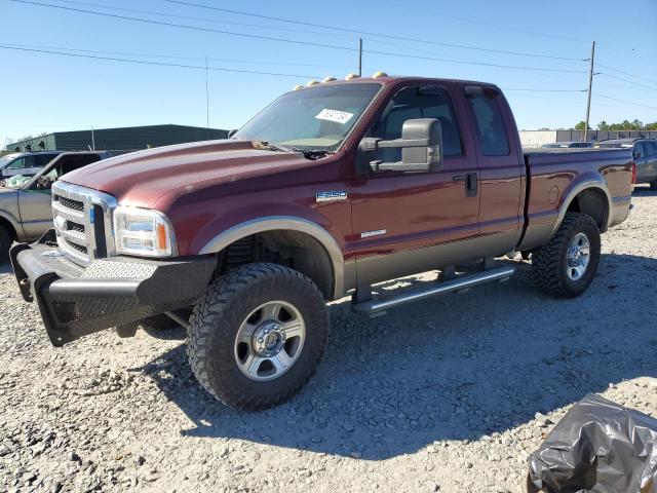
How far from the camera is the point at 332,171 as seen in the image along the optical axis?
3.45m

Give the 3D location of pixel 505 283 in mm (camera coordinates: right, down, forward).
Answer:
(2025, 428, 6023)

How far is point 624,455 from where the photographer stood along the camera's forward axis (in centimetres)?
233

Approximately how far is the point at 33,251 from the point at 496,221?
369cm

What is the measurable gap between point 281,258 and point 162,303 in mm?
1137

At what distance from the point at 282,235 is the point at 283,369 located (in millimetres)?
869

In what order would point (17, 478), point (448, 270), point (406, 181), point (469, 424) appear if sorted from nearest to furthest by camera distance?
1. point (17, 478)
2. point (469, 424)
3. point (406, 181)
4. point (448, 270)

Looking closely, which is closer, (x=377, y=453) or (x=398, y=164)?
(x=377, y=453)

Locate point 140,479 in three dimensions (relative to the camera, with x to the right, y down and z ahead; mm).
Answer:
(-957, 1182, 2678)

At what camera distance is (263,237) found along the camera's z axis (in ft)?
11.8

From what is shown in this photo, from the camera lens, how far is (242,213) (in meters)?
3.06

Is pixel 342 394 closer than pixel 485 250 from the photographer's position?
Yes

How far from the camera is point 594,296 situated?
18.2 ft

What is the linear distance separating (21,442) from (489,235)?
371cm

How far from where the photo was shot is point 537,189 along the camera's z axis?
4906mm

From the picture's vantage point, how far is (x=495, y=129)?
4676 millimetres

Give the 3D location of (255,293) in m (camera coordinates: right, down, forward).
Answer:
(-0.44, 0.28, 3.12)

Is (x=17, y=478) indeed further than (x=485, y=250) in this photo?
No

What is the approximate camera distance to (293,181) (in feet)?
10.8

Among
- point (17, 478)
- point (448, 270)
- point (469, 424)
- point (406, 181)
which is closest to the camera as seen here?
point (17, 478)

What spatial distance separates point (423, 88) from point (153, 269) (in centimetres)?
256

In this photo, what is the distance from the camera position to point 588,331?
4621 mm

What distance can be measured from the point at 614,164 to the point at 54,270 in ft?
18.3
